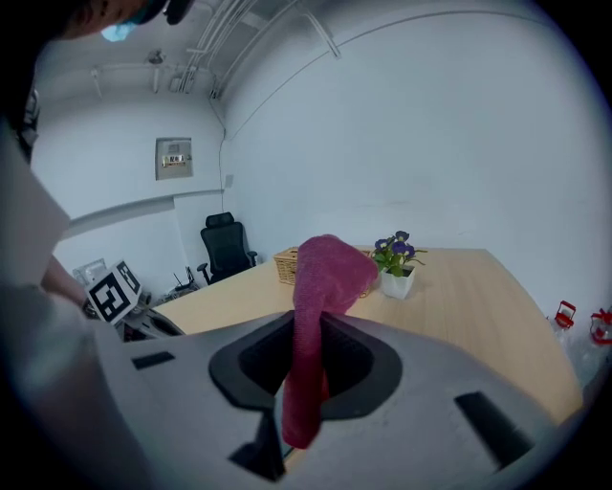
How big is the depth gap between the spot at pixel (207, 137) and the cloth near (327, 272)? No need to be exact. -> 151 centimeters.
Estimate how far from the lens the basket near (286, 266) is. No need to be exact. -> 47 centimeters.
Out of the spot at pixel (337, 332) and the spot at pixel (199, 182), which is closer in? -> The spot at pixel (337, 332).
